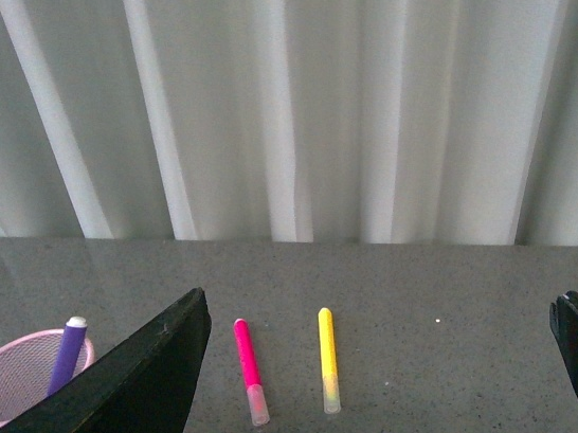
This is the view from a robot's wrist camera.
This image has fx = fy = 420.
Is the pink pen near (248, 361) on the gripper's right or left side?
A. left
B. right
A
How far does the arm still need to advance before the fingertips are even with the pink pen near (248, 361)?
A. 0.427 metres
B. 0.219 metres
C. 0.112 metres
B
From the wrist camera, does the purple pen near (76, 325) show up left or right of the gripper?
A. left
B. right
A
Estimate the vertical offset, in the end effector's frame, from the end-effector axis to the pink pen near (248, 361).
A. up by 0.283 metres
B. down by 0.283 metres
B
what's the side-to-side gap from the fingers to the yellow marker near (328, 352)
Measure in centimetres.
Left by 2.0 centimetres
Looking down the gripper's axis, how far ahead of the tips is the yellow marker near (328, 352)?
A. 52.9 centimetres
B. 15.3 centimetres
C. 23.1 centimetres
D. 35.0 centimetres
C
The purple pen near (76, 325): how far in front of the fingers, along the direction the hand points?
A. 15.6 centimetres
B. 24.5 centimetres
A
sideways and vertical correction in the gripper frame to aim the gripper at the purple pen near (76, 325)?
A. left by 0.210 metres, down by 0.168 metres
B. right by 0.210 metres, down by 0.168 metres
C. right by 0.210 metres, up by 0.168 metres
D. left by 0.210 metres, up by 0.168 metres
A
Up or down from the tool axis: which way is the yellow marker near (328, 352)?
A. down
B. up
A
